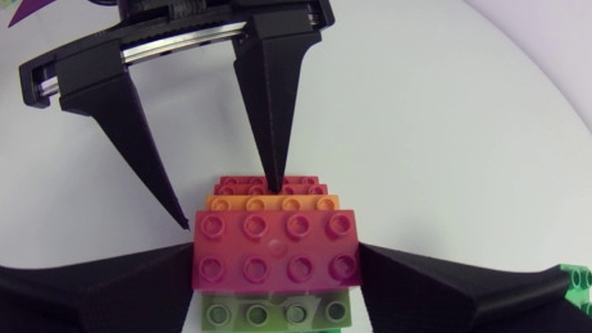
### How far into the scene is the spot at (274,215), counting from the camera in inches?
about 4.7 inches

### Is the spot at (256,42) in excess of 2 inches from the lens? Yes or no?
yes

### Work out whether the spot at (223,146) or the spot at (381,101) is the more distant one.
the spot at (381,101)

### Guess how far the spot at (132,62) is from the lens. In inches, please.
about 4.5 inches

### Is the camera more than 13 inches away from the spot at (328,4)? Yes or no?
no

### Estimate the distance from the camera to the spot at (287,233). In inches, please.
about 4.5 inches

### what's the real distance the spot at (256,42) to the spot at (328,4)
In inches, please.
about 2.1 inches

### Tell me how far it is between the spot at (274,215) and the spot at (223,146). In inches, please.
about 4.4 inches

